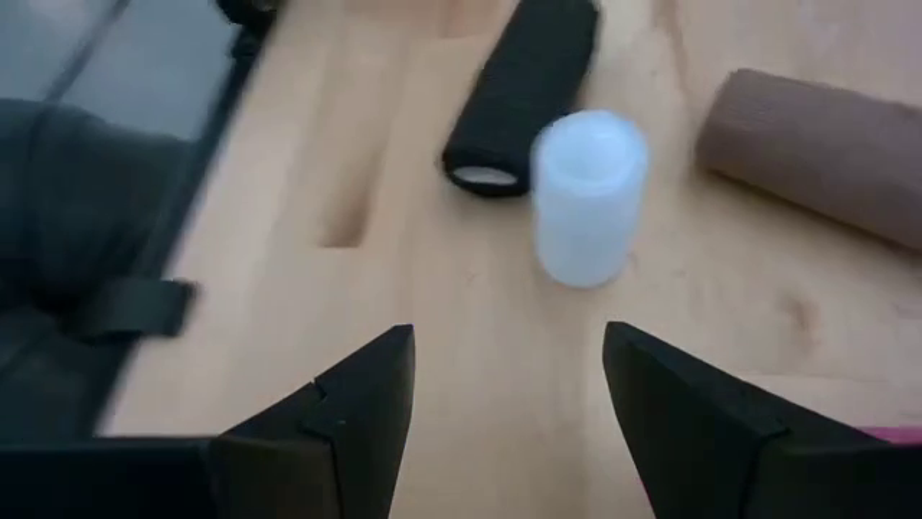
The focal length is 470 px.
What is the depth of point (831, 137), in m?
0.159
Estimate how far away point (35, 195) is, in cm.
52.9
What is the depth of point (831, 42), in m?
0.212
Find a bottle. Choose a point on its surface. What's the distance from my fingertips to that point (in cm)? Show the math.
Where the fingertips would meet: pixel (508, 344), depth ≈ 10.9 cm
Bottle: pixel (589, 195), depth ≈ 13.5 cm
Forward = object depth - fingertip depth = 13.5 - 10.9 = 2.6 cm
Right of the fingertips ≈ 2.6 cm
Down from the fingertips ≈ -3.9 cm
Straight-line distance = √(forward² + right² + down²) = √(2.6² + 2.6² + (-3.9)²) = 5.4 cm
